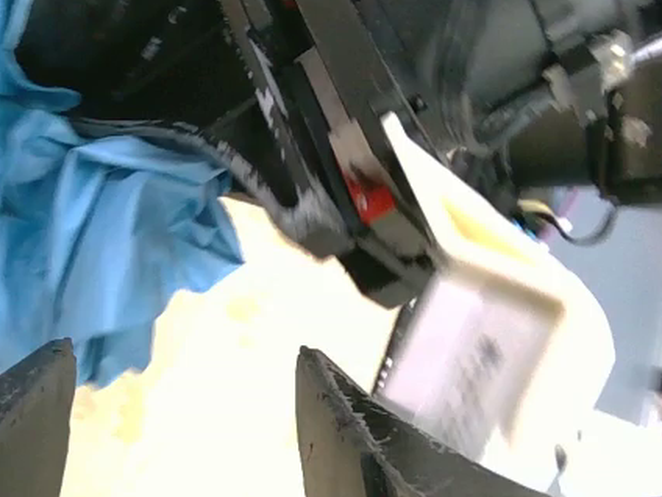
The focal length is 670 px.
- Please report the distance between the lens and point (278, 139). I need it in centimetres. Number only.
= 14.1
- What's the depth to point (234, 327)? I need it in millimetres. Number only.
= 306
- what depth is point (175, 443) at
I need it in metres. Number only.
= 0.280
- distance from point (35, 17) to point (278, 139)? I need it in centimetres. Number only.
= 7.2
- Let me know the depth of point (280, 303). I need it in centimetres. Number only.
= 33.0
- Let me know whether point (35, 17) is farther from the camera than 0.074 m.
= Yes
